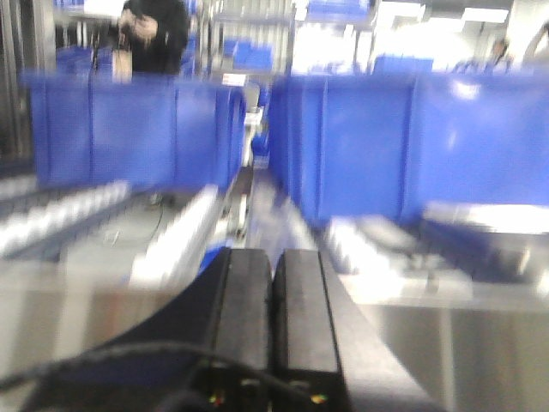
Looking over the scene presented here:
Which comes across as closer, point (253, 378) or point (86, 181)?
point (253, 378)

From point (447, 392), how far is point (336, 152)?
310 millimetres

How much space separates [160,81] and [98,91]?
10.3 centimetres

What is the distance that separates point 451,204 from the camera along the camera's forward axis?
1.648ft

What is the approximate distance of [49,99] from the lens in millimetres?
659

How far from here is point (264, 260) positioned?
104mm

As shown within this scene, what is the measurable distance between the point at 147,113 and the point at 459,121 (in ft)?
1.454

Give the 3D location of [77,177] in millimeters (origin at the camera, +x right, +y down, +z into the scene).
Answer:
(-292, -15, 666)

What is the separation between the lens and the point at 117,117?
66.5cm

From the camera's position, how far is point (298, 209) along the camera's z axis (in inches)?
20.69

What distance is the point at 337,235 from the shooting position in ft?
1.419

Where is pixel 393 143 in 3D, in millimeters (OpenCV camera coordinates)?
(148, -50, 488)

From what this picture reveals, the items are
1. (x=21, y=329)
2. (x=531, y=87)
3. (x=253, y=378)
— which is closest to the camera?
(x=253, y=378)

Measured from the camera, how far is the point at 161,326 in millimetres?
76

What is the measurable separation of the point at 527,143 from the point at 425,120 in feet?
0.420

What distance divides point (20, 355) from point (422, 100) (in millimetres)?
433

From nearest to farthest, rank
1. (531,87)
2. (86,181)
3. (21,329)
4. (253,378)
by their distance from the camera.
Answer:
(253,378), (21,329), (531,87), (86,181)

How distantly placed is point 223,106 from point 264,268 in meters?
0.578

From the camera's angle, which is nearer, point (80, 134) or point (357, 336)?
point (357, 336)

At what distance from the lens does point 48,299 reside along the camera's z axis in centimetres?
21.9

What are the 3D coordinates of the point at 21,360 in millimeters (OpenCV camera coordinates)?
(-125, 89, 218)

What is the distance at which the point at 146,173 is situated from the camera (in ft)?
2.244

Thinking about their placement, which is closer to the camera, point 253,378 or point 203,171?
point 253,378
